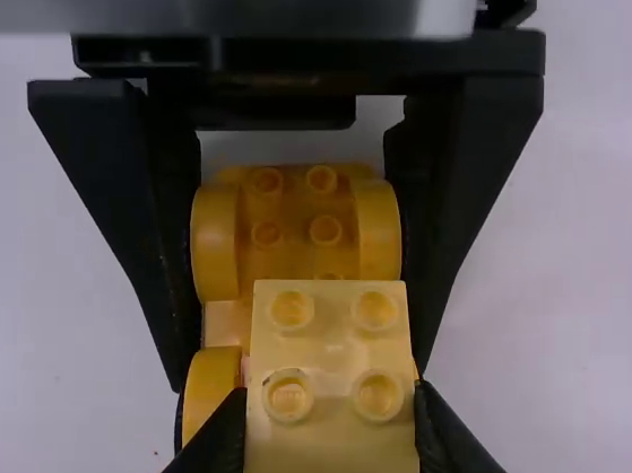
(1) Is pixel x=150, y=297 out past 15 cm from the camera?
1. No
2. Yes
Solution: 1
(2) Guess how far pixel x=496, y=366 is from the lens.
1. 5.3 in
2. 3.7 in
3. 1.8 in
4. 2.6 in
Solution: 1
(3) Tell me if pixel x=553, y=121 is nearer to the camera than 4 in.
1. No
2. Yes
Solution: 1
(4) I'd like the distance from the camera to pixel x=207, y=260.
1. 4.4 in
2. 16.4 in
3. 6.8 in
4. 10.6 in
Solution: 1
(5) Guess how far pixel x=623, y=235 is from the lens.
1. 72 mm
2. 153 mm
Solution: 2
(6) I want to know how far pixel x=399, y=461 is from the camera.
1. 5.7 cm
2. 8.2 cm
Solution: 2
